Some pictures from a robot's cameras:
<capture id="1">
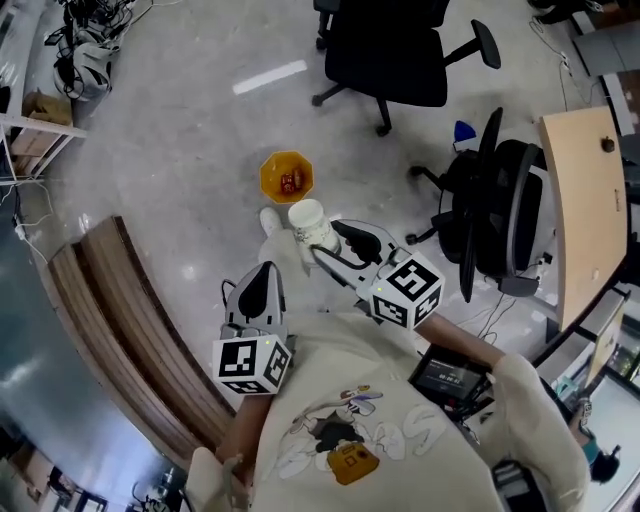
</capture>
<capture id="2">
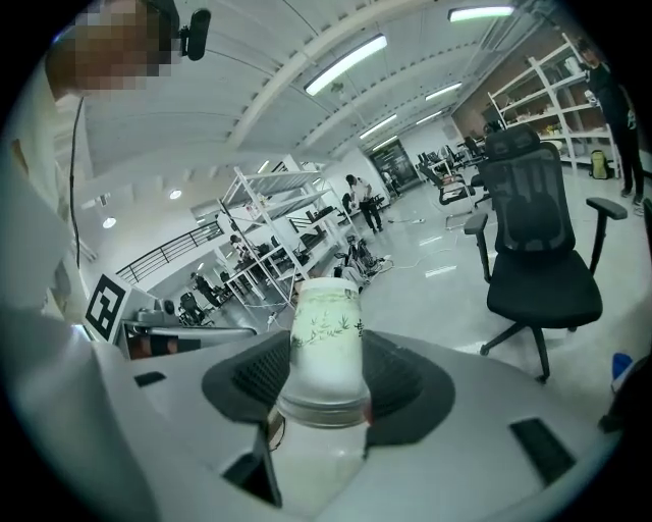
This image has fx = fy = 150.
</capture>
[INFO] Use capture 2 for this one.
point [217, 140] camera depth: 1.6 meters
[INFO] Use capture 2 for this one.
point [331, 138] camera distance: 3.8 meters
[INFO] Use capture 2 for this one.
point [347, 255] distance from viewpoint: 2.1 meters
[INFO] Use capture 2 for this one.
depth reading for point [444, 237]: 1.8 meters
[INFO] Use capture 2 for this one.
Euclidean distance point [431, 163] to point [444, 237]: 4.1 meters
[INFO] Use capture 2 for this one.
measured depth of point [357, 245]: 2.4 meters
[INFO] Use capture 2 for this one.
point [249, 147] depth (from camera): 2.2 meters
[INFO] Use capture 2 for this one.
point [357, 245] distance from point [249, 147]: 2.5 meters
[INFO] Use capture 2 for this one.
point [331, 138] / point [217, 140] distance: 3.2 meters
